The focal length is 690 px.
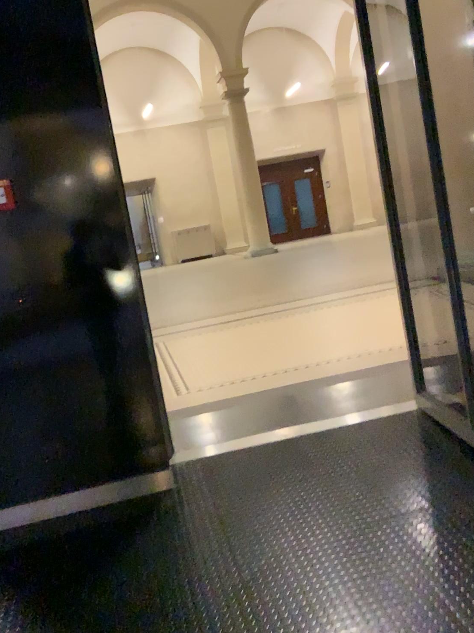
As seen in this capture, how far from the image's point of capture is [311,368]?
492 cm

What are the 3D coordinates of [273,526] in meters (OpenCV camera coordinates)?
(0.14, 0.82, 2.75)

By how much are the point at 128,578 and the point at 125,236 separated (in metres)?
1.45

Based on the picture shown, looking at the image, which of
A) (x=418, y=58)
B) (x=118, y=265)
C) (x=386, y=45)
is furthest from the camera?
(x=386, y=45)

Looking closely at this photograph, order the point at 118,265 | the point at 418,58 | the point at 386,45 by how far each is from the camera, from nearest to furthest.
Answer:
the point at 418,58, the point at 118,265, the point at 386,45

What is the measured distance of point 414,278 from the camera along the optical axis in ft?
12.1

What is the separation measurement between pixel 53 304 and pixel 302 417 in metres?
1.62

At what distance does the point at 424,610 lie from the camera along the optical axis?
2.13 meters

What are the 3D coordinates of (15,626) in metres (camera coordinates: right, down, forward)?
(-0.75, 1.05, 2.36)

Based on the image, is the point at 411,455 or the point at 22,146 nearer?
the point at 22,146

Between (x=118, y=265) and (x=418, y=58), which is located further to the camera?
(x=118, y=265)

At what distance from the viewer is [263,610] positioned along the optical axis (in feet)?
7.38

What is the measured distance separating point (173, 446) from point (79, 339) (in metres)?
0.96

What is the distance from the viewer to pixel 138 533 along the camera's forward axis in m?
2.91

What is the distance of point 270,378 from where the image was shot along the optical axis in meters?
4.84

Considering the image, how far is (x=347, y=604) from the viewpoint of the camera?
7.27 ft

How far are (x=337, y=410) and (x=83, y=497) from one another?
1526 millimetres

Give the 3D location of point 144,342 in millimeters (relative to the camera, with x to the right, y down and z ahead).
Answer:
(-428, 121, 3166)

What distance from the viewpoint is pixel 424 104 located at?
2.86 metres

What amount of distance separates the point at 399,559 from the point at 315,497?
579 mm

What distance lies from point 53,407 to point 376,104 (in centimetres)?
220

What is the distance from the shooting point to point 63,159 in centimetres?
296
